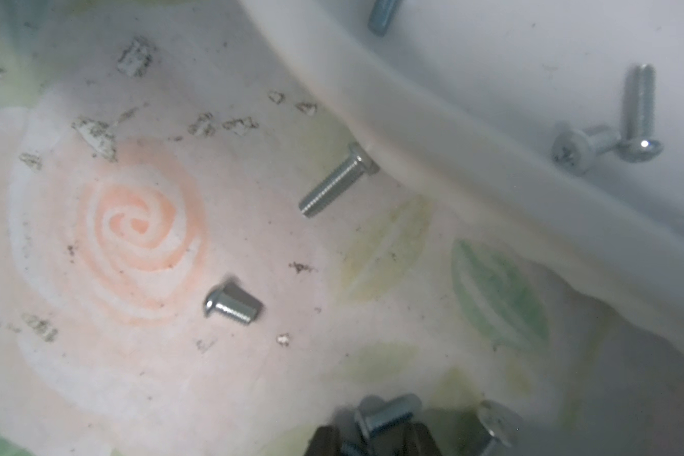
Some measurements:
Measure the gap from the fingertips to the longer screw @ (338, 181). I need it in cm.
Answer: 6.7 cm
